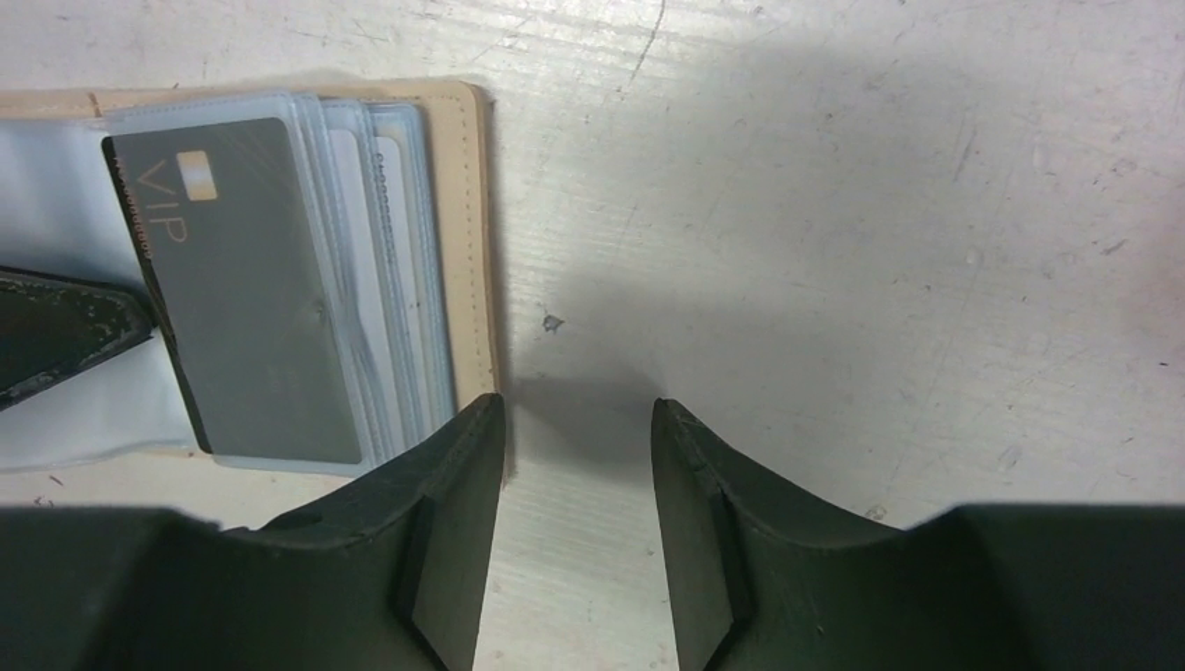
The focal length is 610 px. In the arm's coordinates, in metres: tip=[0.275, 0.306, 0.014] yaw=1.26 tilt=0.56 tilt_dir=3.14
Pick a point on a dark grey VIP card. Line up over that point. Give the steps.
Dark grey VIP card: pixel (211, 182)
Going straight down, the gripper lands at: (581, 396)
Offset right in the picture: about -0.087 m
Offset up in the picture: about 0.053 m
Picture right, in the arm's axes = (cos(yaw), sin(yaw)) = (cos(1.26), sin(1.26)) = (0.306, 0.952)
Picture up, in the arm's axes = (-sin(yaw), cos(yaw)) = (-0.952, 0.306)
Move = offset right * picture right + offset up * picture up = -0.087 * (0.306, 0.952) + 0.053 * (-0.952, 0.306) = (-0.077, -0.067) m
Target = tip + move = (0.275, 0.306) + (-0.077, -0.067) = (0.198, 0.239) m
Distance to move = sqrt((-0.077)^2 + (-0.067)^2) = 0.102 m
Lined up to begin with (within 0.02 m)? 0.102 >= 0.02, so no
